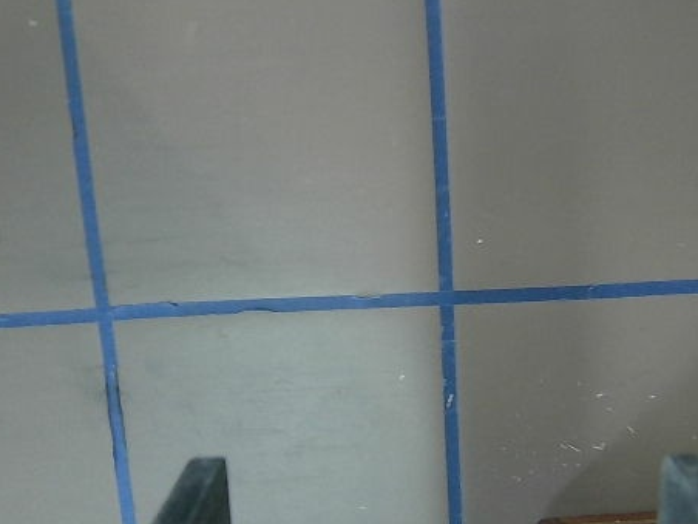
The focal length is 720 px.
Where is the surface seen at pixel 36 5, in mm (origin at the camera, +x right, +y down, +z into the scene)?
(-201, -165, 485)

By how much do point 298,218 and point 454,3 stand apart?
0.170 m

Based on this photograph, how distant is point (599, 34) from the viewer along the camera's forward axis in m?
0.456

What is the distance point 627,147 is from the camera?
464 mm

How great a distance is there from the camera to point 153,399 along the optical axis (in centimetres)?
51.5

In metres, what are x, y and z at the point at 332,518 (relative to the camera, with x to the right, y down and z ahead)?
(-0.012, 0.185, 0.515)

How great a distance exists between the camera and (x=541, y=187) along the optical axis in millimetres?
472

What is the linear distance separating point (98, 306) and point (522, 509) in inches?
12.98

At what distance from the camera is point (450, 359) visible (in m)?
0.492

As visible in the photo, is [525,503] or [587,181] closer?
[587,181]

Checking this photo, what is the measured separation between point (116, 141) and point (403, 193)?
0.194 m

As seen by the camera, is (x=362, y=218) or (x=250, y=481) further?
(x=250, y=481)

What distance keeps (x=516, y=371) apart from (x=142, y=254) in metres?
0.268

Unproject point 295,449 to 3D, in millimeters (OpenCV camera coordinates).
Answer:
(-38, 133, 511)

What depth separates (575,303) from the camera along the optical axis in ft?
1.573

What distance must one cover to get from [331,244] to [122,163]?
0.149m

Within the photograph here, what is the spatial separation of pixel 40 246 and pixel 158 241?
0.081 metres

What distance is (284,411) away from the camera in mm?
507

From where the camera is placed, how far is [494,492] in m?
0.501

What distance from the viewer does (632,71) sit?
18.00 inches
